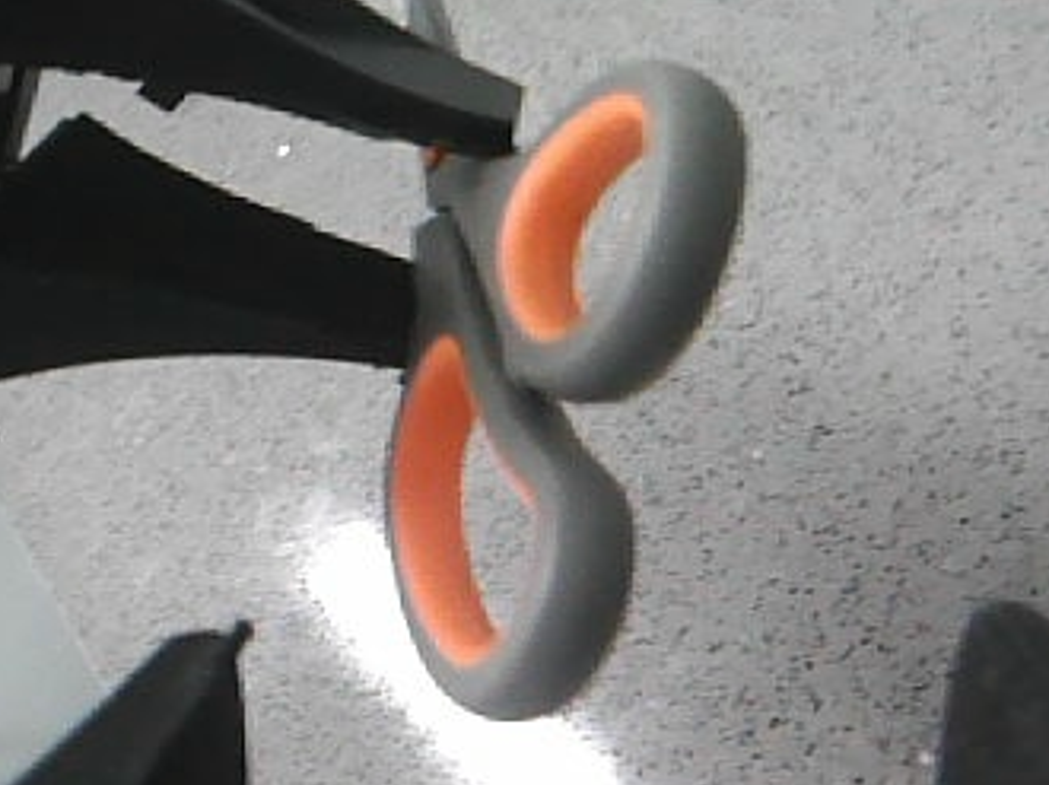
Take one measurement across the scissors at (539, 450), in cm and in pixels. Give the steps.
Actual size ≈ 6.8 cm
Edge pixels: (495, 717), (601, 81)
Apparent size = √((601 - 495)² + (717 - 81)²) = 645 px
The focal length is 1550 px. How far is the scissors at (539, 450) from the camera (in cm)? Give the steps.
Depth = focal length × actual size / apparent size = 1550 × 6.8 / 645 = 16.3 cm
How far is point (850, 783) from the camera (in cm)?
38.4
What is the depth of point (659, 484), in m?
0.48
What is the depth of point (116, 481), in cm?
69.3
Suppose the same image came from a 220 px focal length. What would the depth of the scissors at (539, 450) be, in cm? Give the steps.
Depth = focal length × actual size / apparent size = 220 × 6.8 / 645 = 2.3 cm
